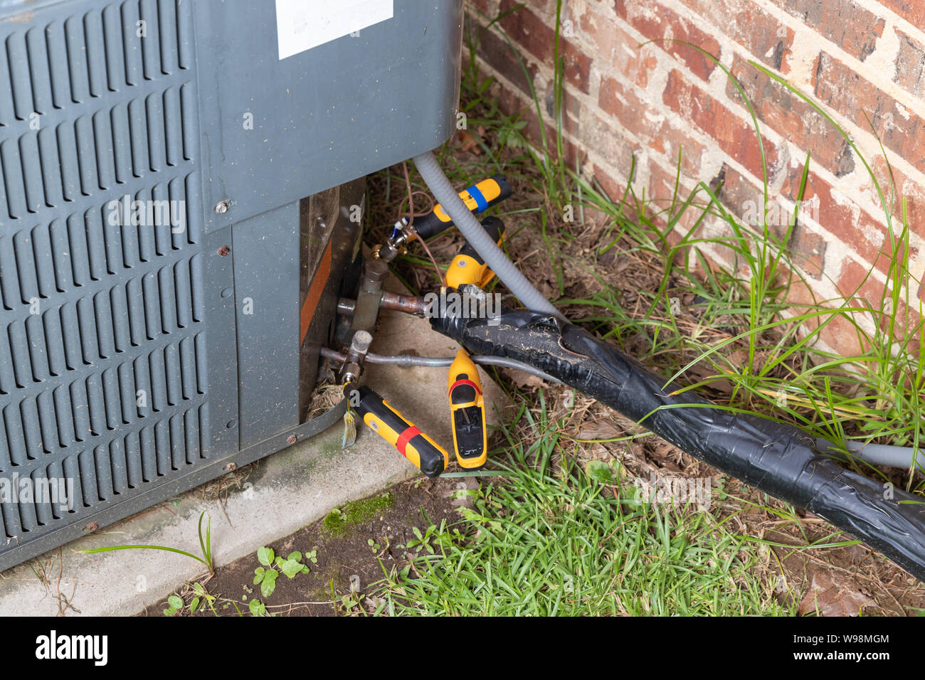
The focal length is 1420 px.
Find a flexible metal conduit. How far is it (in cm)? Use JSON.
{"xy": [481, 236], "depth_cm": 218.3}
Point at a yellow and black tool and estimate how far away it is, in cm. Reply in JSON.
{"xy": [467, 412], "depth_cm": 219.7}
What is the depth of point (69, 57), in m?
1.651
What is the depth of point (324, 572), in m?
2.141
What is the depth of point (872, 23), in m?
2.027
